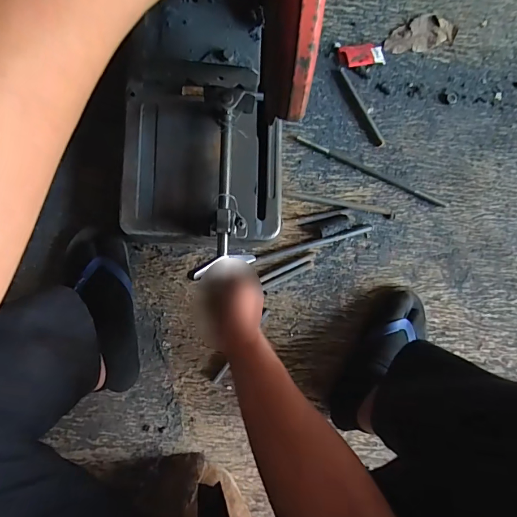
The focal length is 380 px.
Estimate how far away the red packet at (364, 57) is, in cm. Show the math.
Edges: (338, 58), (383, 53)
Actual size ~ 8.4 cm
Size in the image = sqrt((383 - 338)**2 + (58 - 53)**2) = 45 px
Depth = focal length * actual size / size in the image = 380 * 8.4 / 45 = 70.9 cm
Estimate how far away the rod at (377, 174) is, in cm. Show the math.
Edges: (294, 138), (446, 206)
Actual size ~ 30.4 cm
Size in the image = sqrt((446 - 294)**2 + (206 - 138)**2) = 167 px
Depth = focal length * actual size / size in the image = 380 * 30.4 / 167 = 69.2 cm
